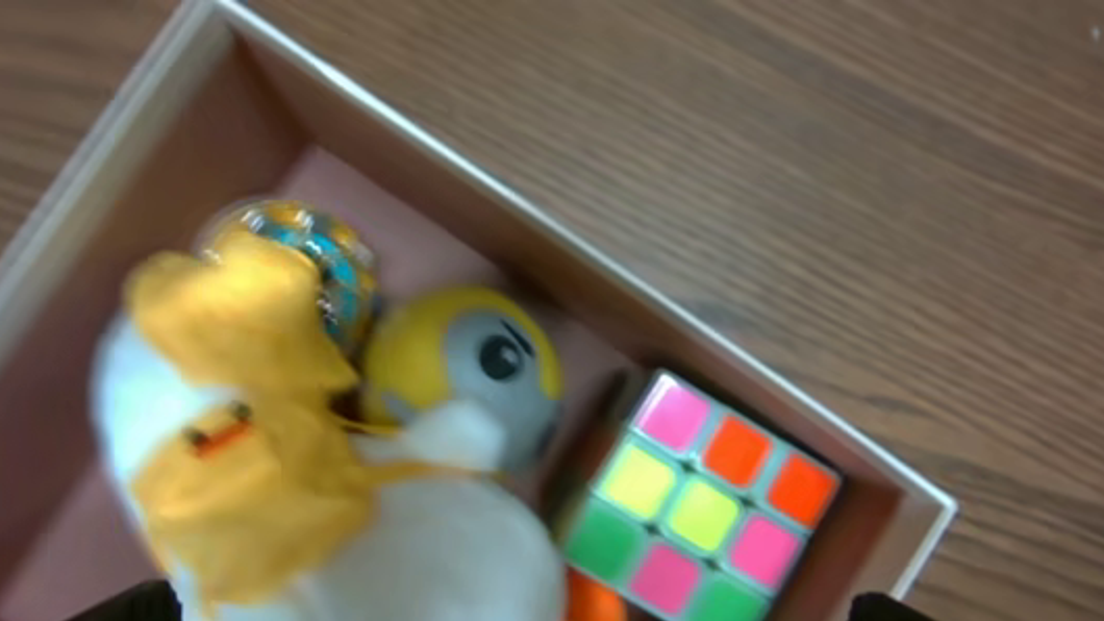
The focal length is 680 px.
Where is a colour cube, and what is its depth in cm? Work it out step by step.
Position in the image: (692, 513)
Edges: (597, 454), (791, 569)
Apparent size = sqrt((791 - 597)^2 + (569 - 454)^2) = 226 px
Actual size: about 5.8 cm
Distance from the camera = focal length * actual size / apparent size = 680 * 5.8 / 226 = 17.5 cm
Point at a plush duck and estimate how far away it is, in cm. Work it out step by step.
Position in the image: (363, 569)
Edges: (144, 541), (498, 464)
Apparent size = sqrt((498 - 144)^2 + (541 - 464)^2) = 362 px
Actual size: about 7.8 cm
Distance from the camera = focal length * actual size / apparent size = 680 * 7.8 / 362 = 14.7 cm
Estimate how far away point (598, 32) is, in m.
0.231
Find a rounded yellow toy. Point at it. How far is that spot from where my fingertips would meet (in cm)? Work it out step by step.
Where the fingertips would meet: pixel (509, 616), depth: about 9.5 cm
Rounded yellow toy: pixel (457, 344), depth: about 17.6 cm
Ahead = object depth - fingertip depth = 17.6 - 9.5 = 8.1 cm
Right of the fingertips: about -1.4 cm
Down from the fingertips: about -4.2 cm
Straight-line distance = sqrt(ahead^2 + right^2 + down^2) = sqrt(8.1^2 + (-1.4)^2 + (-4.2)^2) = 9.2 cm
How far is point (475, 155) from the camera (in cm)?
22.9
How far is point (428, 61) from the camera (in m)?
0.228
